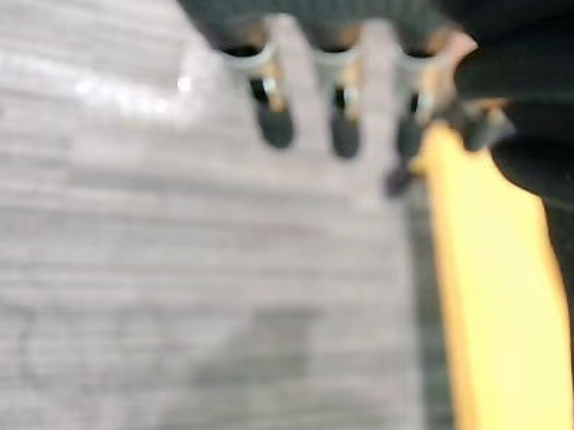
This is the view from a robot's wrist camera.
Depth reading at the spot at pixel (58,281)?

58.7 centimeters

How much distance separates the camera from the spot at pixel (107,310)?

58.5 centimeters

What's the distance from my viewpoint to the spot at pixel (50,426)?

52.4 centimeters

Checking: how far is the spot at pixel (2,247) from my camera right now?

58.9 centimeters

